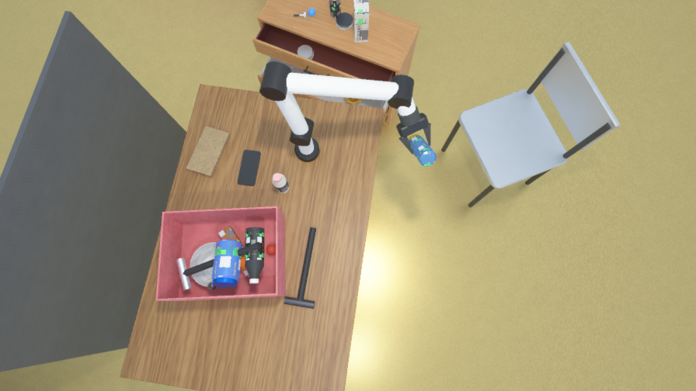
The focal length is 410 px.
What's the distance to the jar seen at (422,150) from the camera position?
1.39 m
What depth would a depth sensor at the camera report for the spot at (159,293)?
1.36 m
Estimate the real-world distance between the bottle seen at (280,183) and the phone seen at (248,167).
0.20 m
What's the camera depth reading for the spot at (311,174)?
1.63 m
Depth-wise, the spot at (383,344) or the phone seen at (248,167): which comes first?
The phone seen at (248,167)
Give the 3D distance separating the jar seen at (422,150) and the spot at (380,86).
0.28 m
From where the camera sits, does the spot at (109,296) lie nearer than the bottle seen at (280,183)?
Nope
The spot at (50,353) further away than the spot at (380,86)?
Yep
